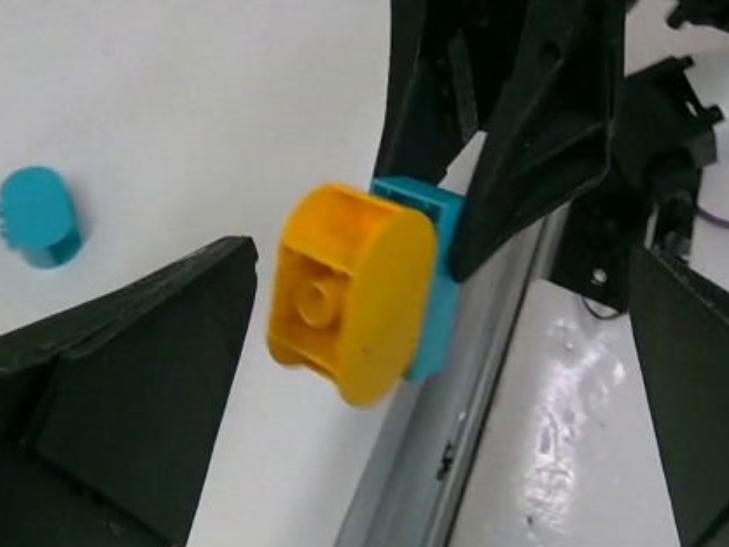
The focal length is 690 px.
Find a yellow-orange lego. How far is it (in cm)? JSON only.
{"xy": [354, 270], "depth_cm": 18.7}
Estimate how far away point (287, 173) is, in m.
0.54
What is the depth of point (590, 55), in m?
0.23
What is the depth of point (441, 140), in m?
0.27
